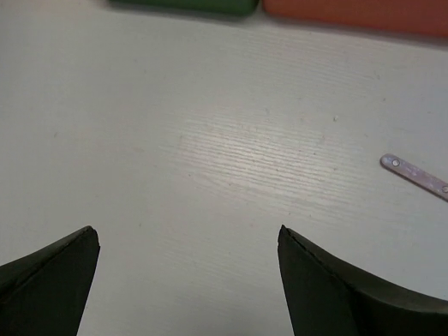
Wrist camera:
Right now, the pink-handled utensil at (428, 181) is 25.6 centimetres from the gripper tips.
